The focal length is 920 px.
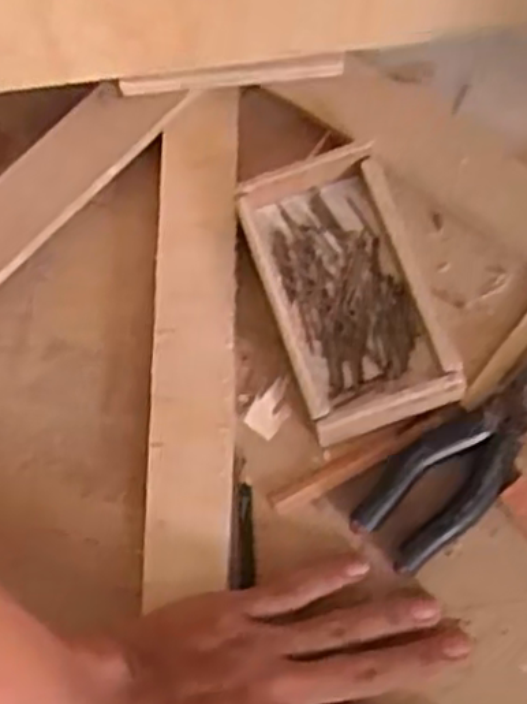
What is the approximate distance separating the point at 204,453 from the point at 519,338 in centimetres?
18.1

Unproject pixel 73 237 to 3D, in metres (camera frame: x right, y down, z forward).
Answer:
(-0.108, -0.065, 0.528)

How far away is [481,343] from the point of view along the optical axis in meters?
0.499

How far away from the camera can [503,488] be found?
465 mm

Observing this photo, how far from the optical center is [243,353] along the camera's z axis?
1.668 ft

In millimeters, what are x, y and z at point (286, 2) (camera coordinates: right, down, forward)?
(11, -176, 470)

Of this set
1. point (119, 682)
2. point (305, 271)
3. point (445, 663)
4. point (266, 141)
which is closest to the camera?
point (119, 682)

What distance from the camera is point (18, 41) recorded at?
0.479 meters

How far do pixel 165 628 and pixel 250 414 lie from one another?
0.412ft

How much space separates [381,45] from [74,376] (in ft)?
0.804

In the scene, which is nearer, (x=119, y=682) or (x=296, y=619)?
(x=119, y=682)

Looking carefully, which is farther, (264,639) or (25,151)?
(25,151)

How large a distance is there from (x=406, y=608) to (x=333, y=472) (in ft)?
0.257

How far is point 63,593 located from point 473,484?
0.217 m

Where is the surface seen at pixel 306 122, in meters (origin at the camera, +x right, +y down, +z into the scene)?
(0.026, -0.136, 0.550)

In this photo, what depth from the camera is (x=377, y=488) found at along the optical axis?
0.479 meters

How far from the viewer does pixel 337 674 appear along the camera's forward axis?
17.04 inches

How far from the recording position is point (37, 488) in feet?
1.590

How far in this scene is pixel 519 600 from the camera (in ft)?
1.496

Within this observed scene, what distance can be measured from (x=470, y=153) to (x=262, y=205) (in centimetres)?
11.6

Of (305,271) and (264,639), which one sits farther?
(305,271)

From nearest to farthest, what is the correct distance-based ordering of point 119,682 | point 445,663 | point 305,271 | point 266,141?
1. point 119,682
2. point 445,663
3. point 305,271
4. point 266,141

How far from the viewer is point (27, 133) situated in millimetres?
545
